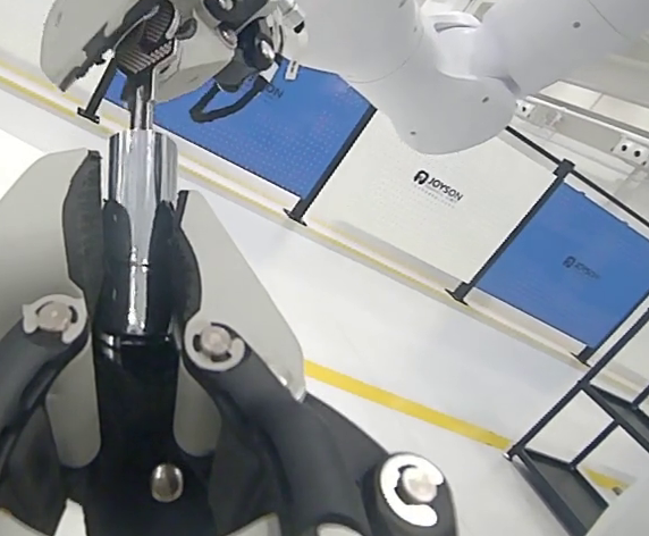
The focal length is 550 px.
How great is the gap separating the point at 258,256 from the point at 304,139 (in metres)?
1.076

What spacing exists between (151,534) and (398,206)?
395.8 cm

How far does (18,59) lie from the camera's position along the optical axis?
8.511 feet

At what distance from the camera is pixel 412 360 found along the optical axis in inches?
109.94

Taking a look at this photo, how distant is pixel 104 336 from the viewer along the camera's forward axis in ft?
0.363

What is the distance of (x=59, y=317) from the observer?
0.085 m

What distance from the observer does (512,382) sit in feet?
11.367

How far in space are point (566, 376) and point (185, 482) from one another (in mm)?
4564

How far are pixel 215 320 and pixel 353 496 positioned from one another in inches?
1.36

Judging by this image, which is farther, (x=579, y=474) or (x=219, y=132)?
(x=219, y=132)

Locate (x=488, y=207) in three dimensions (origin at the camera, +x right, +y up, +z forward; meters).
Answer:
(1.092, 0.431, 4.242)

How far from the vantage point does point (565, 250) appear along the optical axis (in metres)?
4.614

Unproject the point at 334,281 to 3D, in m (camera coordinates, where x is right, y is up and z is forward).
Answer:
(0.045, -0.067, 3.074)

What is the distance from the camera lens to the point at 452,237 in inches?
168.60

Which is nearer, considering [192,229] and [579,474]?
[192,229]

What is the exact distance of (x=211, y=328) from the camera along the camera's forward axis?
0.093 m

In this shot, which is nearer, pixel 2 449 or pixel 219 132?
pixel 2 449

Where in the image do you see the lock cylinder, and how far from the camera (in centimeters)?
(141, 187), 12.0 centimeters
